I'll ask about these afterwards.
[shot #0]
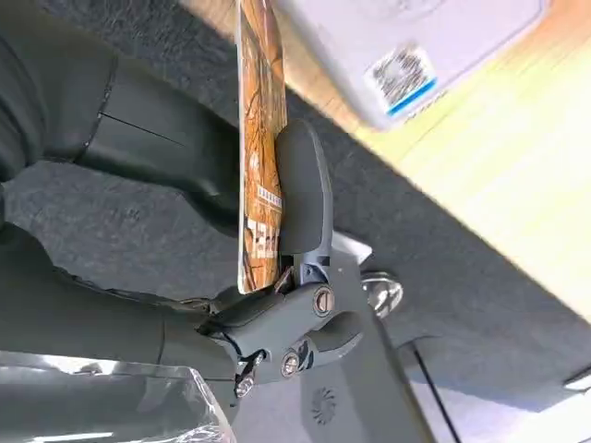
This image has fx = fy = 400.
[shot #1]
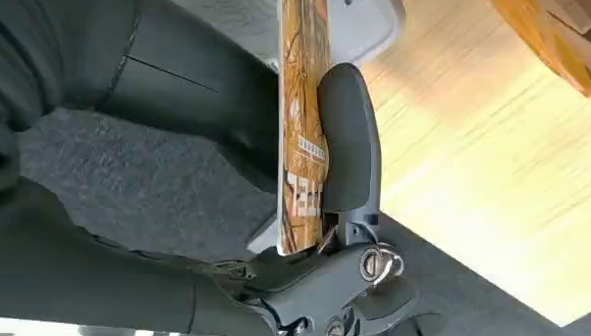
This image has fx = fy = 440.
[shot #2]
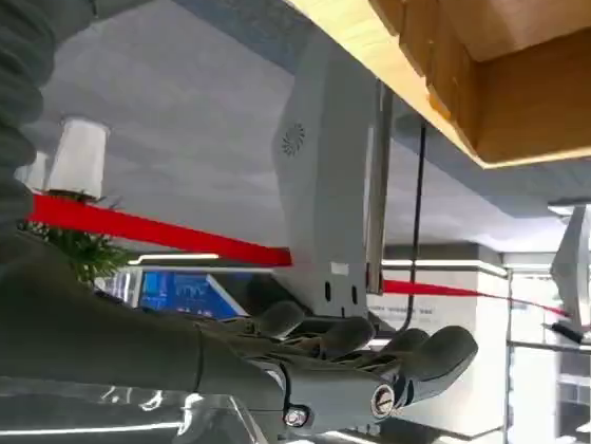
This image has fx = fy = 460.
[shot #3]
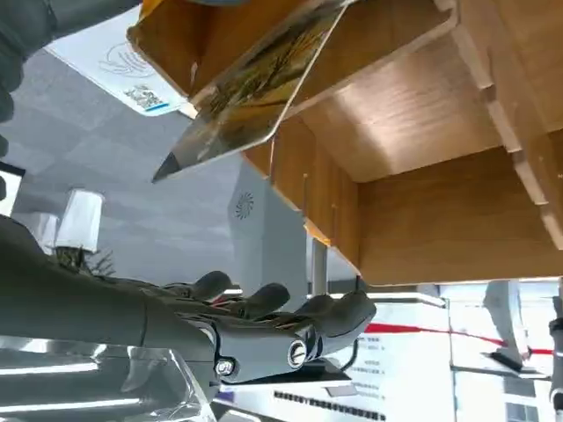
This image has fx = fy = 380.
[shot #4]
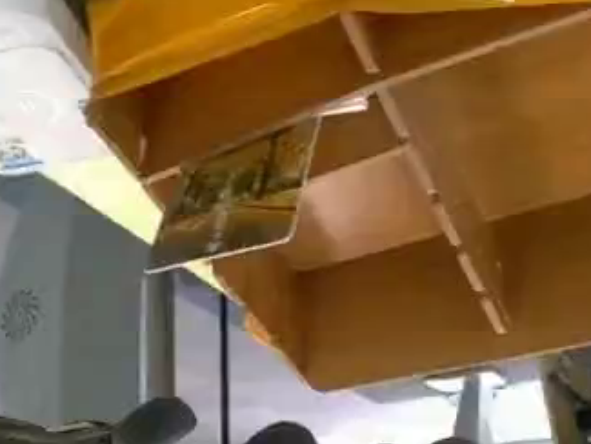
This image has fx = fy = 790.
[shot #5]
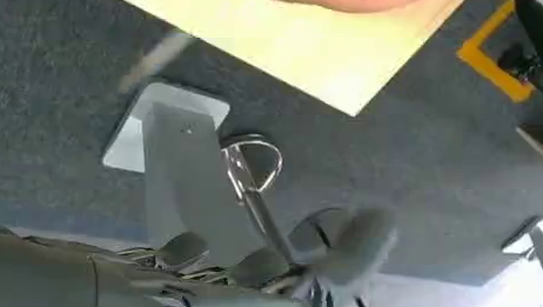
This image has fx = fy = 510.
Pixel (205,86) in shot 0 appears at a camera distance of 35.2 inches.
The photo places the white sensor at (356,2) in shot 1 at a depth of 6.8 inches.
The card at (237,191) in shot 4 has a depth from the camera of 10.3 inches.
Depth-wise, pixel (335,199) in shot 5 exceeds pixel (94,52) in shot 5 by 38.4 inches.
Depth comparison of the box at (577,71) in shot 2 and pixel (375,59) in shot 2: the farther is pixel (375,59) in shot 2.
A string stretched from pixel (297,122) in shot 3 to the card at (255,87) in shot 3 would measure 3.6 inches.
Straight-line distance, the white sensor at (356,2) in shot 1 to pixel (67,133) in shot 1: 42.5 inches.
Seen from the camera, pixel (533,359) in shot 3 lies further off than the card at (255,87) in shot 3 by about 116.3 inches.
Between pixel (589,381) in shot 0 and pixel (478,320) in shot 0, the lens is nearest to pixel (478,320) in shot 0.
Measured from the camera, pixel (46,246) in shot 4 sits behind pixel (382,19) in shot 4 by 42.2 inches.
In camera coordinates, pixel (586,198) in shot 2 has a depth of 125.2 inches.
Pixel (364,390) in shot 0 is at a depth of 39.6 inches.
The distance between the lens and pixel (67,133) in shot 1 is 43.0 inches.
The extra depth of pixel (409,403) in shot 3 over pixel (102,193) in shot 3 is 73.2 inches.
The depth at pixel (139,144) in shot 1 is 45.3 inches.
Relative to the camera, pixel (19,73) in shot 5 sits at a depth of 48.1 inches.
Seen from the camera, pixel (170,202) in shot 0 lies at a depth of 44.6 inches.
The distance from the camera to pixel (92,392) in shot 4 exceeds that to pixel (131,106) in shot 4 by 38.1 inches.
